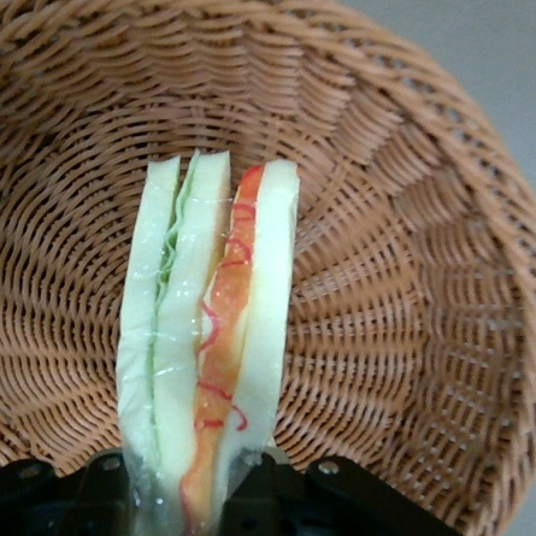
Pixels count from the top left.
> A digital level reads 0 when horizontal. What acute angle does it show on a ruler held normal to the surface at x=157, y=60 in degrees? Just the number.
31
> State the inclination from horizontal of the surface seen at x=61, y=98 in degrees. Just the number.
60
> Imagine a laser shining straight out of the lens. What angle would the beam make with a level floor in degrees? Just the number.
75
